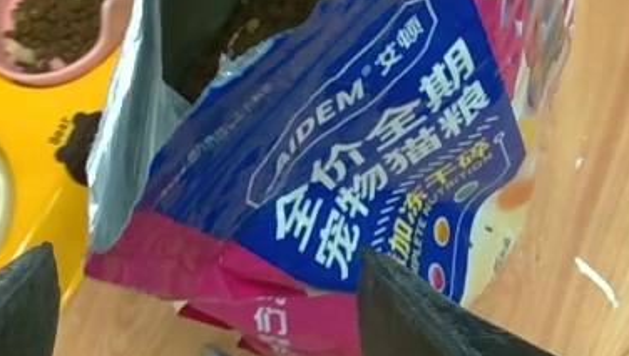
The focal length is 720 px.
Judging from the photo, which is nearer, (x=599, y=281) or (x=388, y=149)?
(x=388, y=149)

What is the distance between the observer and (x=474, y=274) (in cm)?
32.8

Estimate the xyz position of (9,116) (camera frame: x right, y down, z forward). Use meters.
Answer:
(-0.212, -0.043, 0.478)

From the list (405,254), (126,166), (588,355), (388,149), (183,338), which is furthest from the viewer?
(183,338)

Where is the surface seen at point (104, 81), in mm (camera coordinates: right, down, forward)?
(-142, -65, 474)

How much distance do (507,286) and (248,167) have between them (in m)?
0.30

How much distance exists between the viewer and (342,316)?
0.26m

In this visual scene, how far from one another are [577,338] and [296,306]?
249 mm

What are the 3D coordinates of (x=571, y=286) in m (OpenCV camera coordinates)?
(0.145, 0.063, 0.438)

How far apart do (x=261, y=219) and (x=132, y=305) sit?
0.30 meters

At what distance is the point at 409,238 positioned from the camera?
0.28m

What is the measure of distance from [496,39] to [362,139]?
55 millimetres

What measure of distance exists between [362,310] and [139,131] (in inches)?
2.45

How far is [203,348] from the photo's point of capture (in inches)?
18.04

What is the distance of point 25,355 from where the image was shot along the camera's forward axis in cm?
11.6

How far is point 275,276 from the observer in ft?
0.72

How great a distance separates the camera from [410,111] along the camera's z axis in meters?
0.22

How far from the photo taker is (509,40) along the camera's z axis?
0.803ft

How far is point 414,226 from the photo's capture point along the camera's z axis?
28.0cm

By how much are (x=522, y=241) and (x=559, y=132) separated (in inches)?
2.82

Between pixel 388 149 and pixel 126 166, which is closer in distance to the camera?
pixel 126 166

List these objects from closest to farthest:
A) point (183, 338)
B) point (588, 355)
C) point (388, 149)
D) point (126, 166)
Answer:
point (126, 166) < point (388, 149) < point (588, 355) < point (183, 338)

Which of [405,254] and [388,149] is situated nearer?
[388,149]
